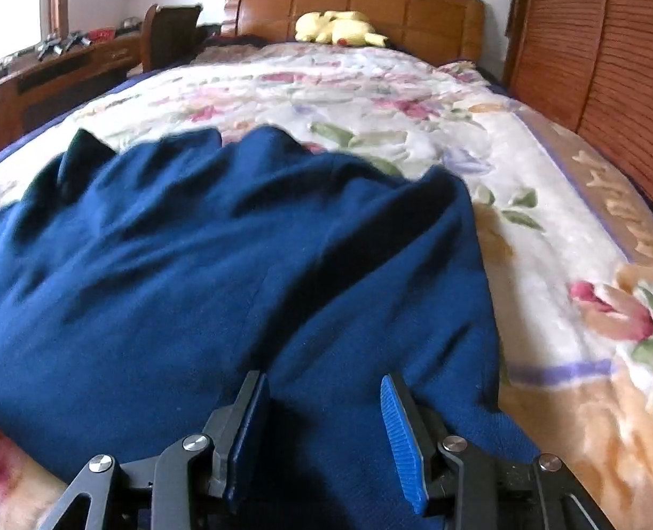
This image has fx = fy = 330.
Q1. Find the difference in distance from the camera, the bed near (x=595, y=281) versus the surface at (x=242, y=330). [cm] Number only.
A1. 5.9

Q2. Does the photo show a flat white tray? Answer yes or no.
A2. no

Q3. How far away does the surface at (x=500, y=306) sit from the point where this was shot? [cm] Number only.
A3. 19.1

